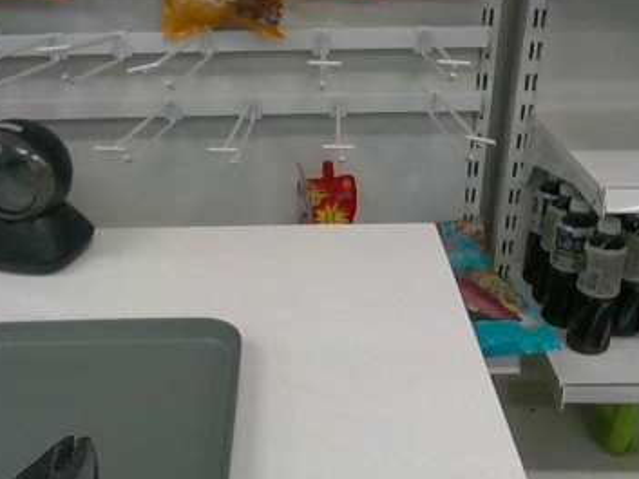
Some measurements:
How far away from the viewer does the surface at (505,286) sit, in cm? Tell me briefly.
About 104.5 centimetres.
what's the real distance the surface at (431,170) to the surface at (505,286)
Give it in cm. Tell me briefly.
It's about 24.9 centimetres.
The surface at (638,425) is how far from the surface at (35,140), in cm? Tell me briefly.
Close to 100.8 centimetres.
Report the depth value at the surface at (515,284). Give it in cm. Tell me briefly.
About 123.5 centimetres from the camera.
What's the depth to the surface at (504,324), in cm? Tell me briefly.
95.8 centimetres or so.
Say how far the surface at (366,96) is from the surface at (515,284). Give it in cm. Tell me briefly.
The distance is about 40.8 centimetres.
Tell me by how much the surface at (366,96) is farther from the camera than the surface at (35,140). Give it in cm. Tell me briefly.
About 49.0 centimetres.
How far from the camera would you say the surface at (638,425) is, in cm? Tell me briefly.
Close to 116.4 centimetres.
